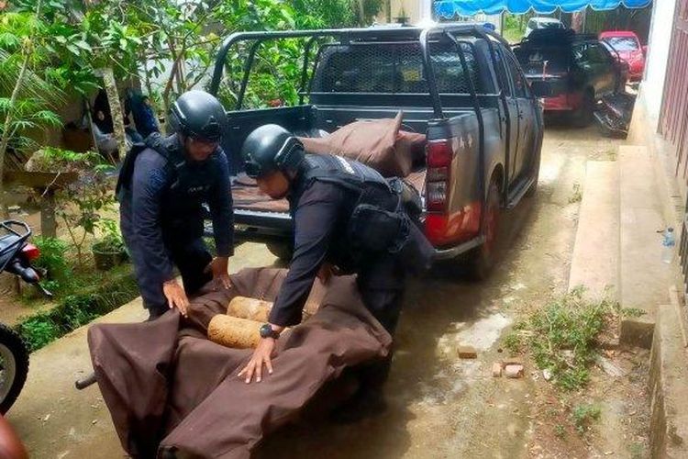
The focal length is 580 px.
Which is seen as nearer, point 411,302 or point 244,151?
point 244,151

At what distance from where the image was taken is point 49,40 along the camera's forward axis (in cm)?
484

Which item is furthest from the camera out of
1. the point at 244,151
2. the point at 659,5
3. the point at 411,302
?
the point at 659,5

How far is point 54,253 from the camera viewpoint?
4922 mm

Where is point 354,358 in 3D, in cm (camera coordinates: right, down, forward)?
(5, 58, 262)

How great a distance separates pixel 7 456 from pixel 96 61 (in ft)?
14.3

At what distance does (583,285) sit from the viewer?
4367mm

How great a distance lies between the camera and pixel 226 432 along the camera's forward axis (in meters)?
2.19

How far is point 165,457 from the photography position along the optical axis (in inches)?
87.6

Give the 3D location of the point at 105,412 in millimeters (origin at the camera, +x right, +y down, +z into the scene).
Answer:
(-1380, 1061, 3348)

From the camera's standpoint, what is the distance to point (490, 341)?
3928 mm

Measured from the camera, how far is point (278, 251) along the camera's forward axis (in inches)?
210

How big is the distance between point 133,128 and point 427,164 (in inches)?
232

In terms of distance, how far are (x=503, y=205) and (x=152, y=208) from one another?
3244 millimetres

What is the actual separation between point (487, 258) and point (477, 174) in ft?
2.81

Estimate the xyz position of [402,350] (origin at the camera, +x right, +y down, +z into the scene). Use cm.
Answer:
(39, 81, 388)

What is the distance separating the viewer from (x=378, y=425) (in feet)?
10.2

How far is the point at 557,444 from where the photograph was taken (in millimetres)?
2928

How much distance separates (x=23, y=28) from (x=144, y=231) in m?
2.63

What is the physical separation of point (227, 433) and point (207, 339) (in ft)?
2.74

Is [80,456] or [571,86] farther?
[571,86]

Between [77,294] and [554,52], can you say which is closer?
[77,294]

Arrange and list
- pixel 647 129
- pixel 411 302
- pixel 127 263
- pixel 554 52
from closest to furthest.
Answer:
pixel 411 302 < pixel 127 263 < pixel 647 129 < pixel 554 52
